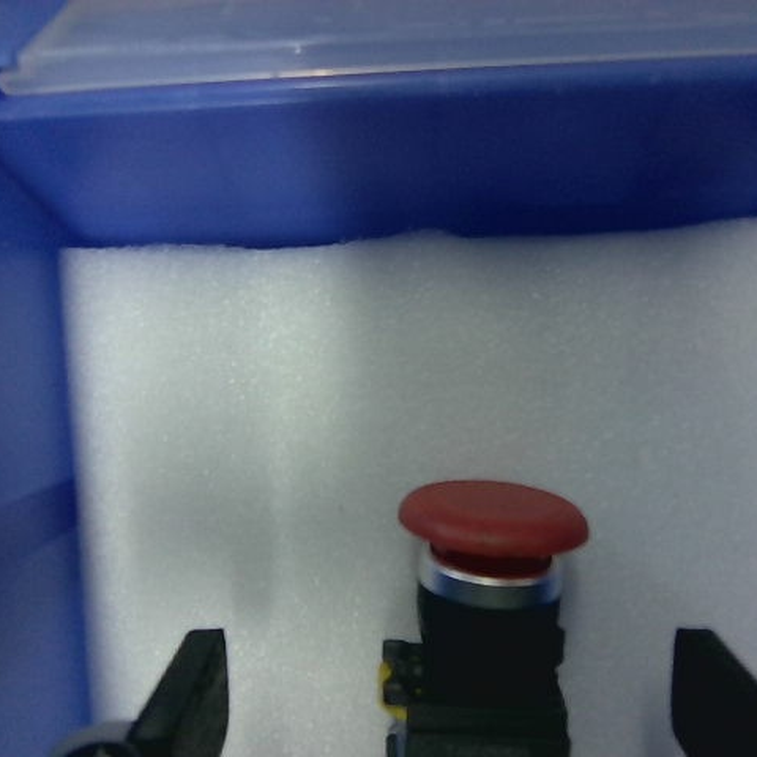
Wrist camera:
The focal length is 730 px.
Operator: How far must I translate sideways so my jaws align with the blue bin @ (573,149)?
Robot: Close to 0.023 m right.
